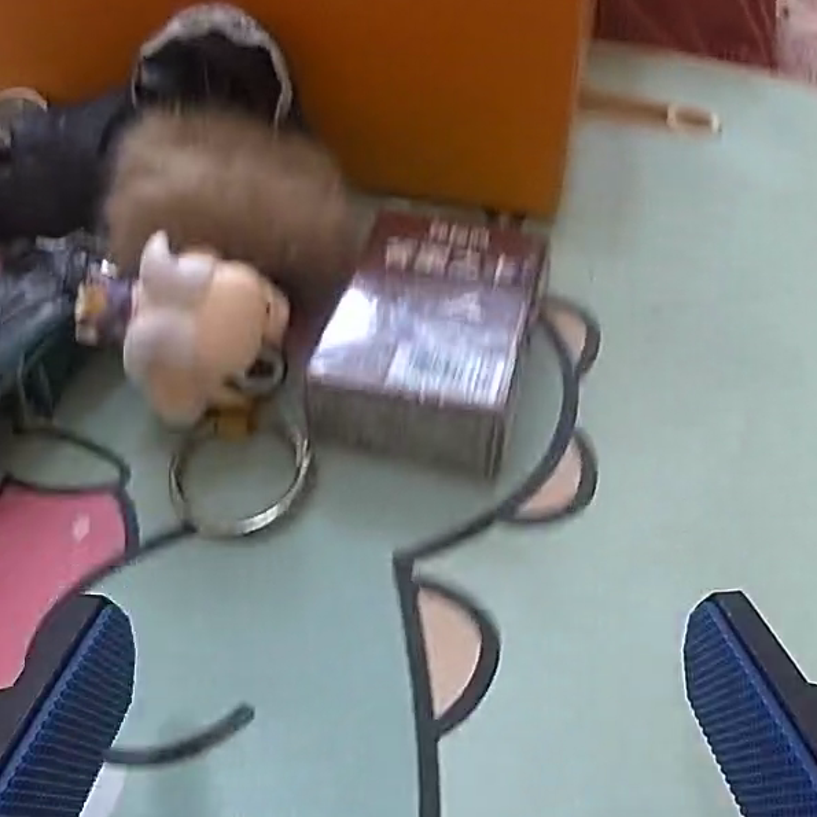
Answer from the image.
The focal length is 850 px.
In a mirror-image copy of this picture, where would the brown fur puff at (232, 192) be relative to the brown packet at (431, 323): left or right?
a) left b) right
b) right

Tearing strips off a print of this image starting at its bottom, which of the brown packet at (431, 323) or the brown fur puff at (232, 192) is torn away first?
a) the brown packet b) the brown fur puff
a) the brown packet

Which side should I shove the brown fur puff at (232, 192) from, left or right, so it slides out of the frame across the closer side edge?
a) right b) left
a) right

